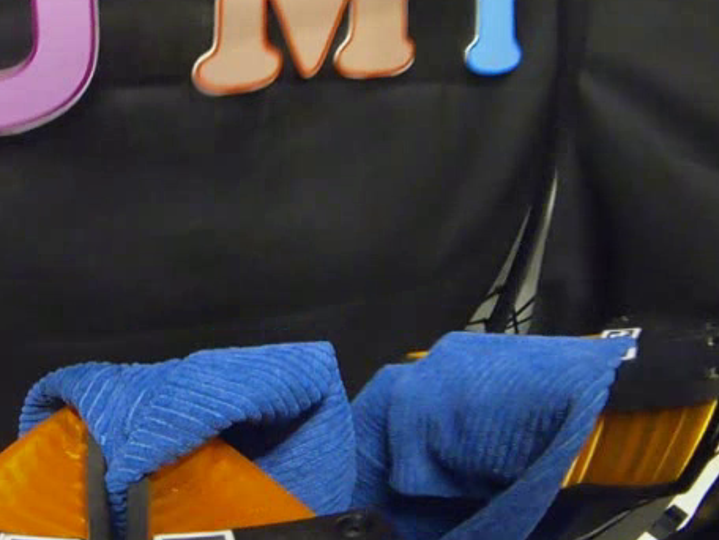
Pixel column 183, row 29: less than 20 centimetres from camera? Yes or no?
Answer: no
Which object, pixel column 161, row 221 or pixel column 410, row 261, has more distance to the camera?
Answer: pixel column 410, row 261
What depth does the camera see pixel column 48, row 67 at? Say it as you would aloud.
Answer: thirty-seven centimetres
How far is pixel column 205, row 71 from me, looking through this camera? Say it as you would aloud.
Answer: forty-seven centimetres
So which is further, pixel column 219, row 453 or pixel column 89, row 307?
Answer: pixel column 89, row 307
